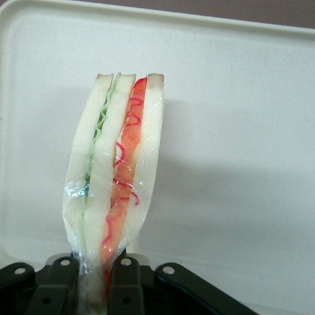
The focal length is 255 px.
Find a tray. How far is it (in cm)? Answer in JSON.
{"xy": [253, 131], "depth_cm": 21.9}
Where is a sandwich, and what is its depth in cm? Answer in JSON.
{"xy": [113, 171], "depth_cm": 13.0}
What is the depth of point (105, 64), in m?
0.222
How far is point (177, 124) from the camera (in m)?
0.225
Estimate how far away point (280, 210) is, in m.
0.229
